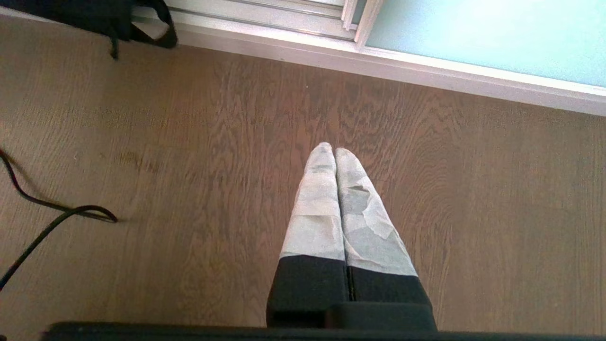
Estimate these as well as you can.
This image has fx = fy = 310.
how far between the surface at <368, 40> and the surface at <210, 291>
Roughly is fine. Reply in plain English. Answer: distance from the surface at <368, 40> to the surface at <210, 291> is roughly 51 cm
how far between the surface at <457, 14> and the surface at <393, 210>
Roughly is fine. Reply in plain English. Answer: distance from the surface at <457, 14> to the surface at <393, 210> is roughly 33 cm
how far between the surface at <253, 233> and the surface at <263, 216>
Roughly is fine. Reply in plain English. Answer: distance from the surface at <253, 233> to the surface at <263, 216> is roughly 4 cm
From where this photo was taken, how far away is the surface at <368, 40>? Roughly is fine. Reply in plain English. Answer: From where the picture was taken, the surface at <368, 40> is about 51 cm away.
So how far away from us is the surface at <253, 233> in this picture? Roughly is fine. Reply in plain English. Answer: The depth of the surface at <253, 233> is 55 cm.
Is the surface at <263, 216> in front of the surface at <457, 14>, as seen from the camera? Answer: no
Tell me the distance from the viewpoint to the surface at <393, 210>. Roughly is fine. Reply in plain English. Answer: In camera coordinates, the surface at <393, 210> has a depth of 57 cm.
Quick one: depth of the surface at <210, 291>? Roughly is fine. Reply in plain English. Answer: The camera is separated from the surface at <210, 291> by 53 cm.
